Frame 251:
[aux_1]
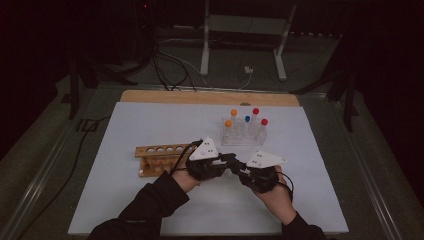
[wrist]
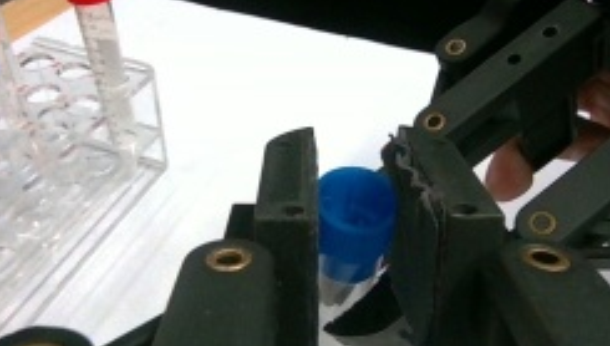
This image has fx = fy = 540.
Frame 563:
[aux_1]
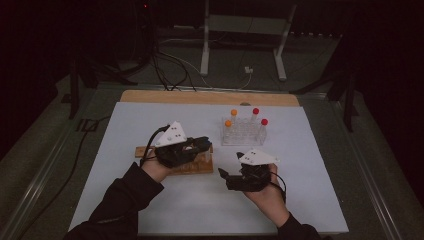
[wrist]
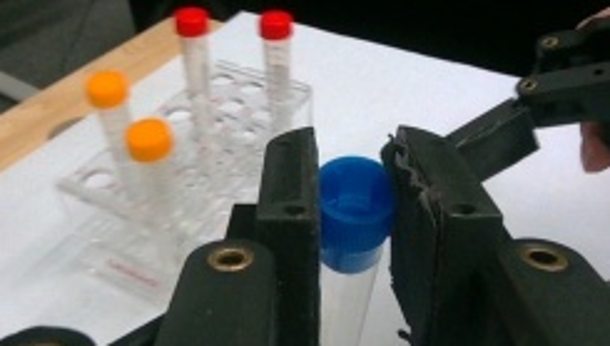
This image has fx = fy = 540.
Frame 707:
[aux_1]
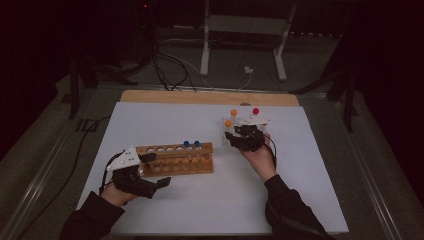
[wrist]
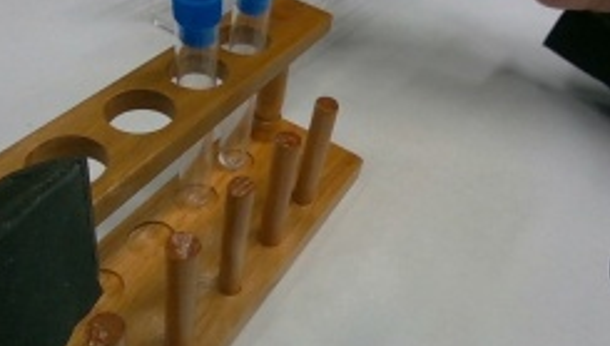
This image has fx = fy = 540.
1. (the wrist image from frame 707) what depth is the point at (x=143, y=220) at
From the lens, the point at (x=143, y=220) is about 231 mm away.
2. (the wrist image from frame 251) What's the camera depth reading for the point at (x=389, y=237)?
The distance from the camera to the point at (x=389, y=237) comes out to 95 mm.
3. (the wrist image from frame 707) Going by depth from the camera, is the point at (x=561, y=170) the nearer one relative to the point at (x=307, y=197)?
no
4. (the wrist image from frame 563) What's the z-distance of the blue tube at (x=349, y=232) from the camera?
The depth at the blue tube at (x=349, y=232) is 91 mm.
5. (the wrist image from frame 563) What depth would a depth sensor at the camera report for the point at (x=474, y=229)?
As far as I can tell, the point at (x=474, y=229) is 74 mm from the camera.
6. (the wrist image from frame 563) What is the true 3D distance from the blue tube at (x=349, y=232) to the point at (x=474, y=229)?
The straight-line distance between the blue tube at (x=349, y=232) and the point at (x=474, y=229) is 23 mm.
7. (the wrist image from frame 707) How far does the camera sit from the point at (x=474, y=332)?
The distance between the lens and the point at (x=474, y=332) is 235 mm.
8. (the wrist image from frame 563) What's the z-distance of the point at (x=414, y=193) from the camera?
The point at (x=414, y=193) appears at a camera distance of 85 mm.
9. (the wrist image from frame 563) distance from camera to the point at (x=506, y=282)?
Measured from the camera, the point at (x=506, y=282) is 68 mm away.
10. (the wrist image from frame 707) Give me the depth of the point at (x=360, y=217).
The point at (x=360, y=217) sits 273 mm from the camera.
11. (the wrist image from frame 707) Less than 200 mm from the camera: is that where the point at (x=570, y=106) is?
no
